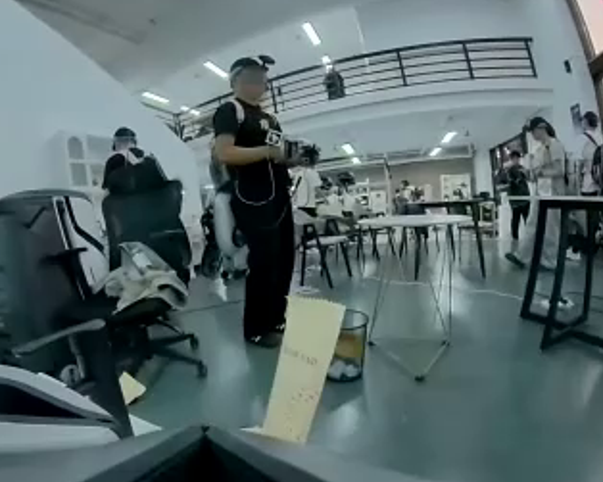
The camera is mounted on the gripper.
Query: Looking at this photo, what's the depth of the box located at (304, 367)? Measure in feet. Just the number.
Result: 0.7
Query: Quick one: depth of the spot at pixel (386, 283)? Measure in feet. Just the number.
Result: 8.3
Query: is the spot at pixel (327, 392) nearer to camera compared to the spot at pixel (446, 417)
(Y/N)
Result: N
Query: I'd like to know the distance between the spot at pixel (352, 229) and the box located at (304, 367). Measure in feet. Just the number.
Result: 12.1
